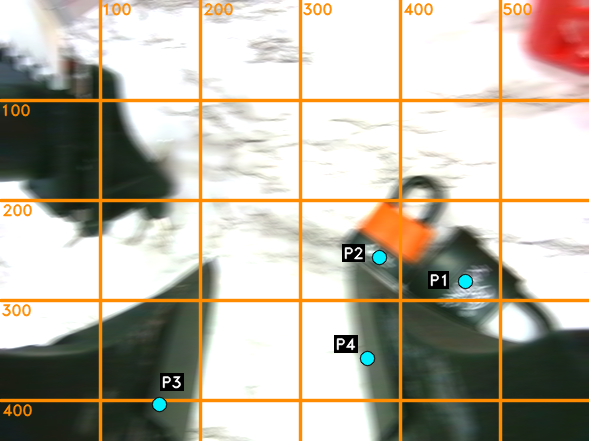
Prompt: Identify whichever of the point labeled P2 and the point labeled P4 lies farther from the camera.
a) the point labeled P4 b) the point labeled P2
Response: b

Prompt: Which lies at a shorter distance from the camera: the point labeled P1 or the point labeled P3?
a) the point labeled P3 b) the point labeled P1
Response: a

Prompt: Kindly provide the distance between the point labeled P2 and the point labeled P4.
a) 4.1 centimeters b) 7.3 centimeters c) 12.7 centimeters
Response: c

